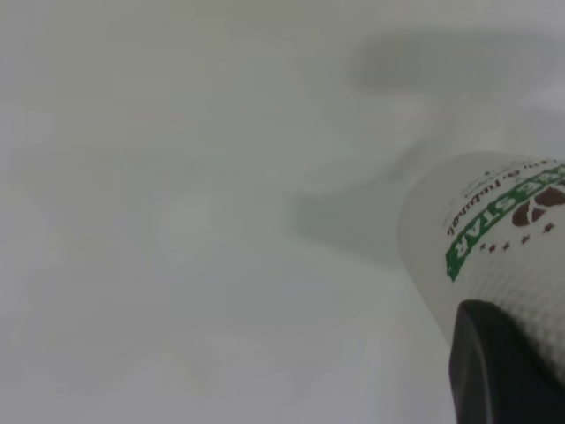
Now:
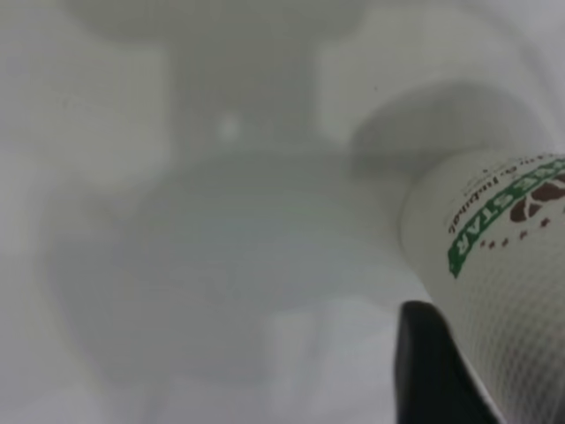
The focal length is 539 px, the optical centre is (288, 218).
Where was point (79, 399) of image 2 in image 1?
[251, 362]
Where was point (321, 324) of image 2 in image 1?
[419, 336]
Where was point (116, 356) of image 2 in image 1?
[275, 335]
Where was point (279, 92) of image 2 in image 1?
[388, 163]
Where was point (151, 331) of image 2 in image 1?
[297, 322]
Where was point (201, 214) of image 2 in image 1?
[333, 244]
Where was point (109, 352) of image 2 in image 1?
[271, 332]
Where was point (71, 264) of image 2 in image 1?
[252, 269]
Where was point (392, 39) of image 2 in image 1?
[473, 126]
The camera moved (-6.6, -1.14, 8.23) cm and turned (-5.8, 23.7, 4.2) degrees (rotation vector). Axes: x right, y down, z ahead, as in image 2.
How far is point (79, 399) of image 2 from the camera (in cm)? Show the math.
Match in image 1: (251, 362)
Lens distortion: small
Corrected for the turn = (251, 362) rotated by (5.8, -23.7, -4.2) degrees = (20, 329)
Parallax in y = 329 - 399 = -70 px
Pixels from centre = 329 - 218 = 111 px
Depth = (focal length * move down - pixels from centre * move ahead) / parallax = (539 * (-1.14) - 111 * 8.23) / (-70) = (-614.46 - 913.53) / (-70) = -1527.99 / (-70) = 21.8 cm
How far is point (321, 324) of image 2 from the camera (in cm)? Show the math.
Match in image 1: (419, 336)
Lens distortion: small
Corrected for the turn = (419, 336) rotated by (5.8, -23.7, -4.2) degrees = (198, 276)
Parallax in x = 198 - 321 = -123 px
Pixels from centre = 198 - 288 = -90 px
Depth = (focal length * move right - pixels from centre * move ahead) / parallax = (539 * (-6.6) - (-90) * 8.23) / (-123) = (-3557.4 - (-740.7)) / (-123) = -2816.7 / (-123) = 22.9 cm
